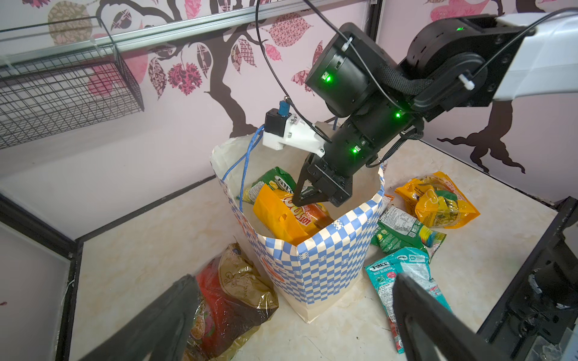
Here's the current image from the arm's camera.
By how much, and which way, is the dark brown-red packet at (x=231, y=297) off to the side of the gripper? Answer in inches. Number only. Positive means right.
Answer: -4.5
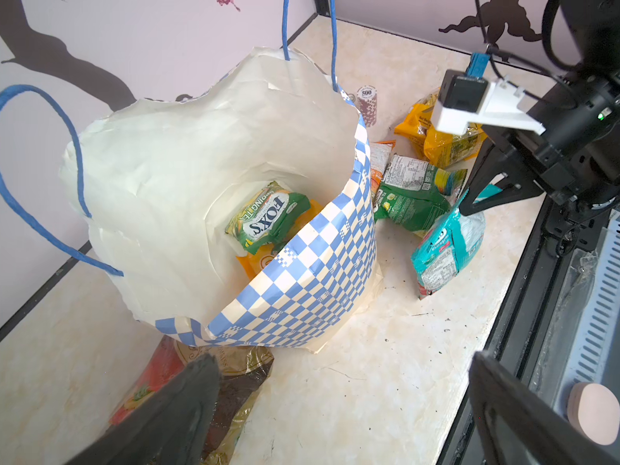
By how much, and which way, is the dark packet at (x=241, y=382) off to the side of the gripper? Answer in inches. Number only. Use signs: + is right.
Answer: -5.0
